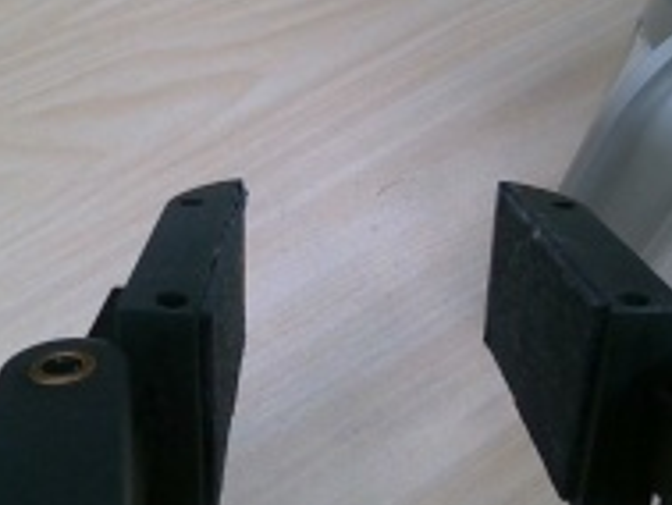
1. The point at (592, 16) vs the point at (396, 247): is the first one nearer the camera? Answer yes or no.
no
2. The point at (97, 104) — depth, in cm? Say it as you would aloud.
twenty-three centimetres
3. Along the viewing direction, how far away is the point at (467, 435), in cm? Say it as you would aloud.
eighteen centimetres
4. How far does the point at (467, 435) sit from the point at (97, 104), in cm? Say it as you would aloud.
fourteen centimetres
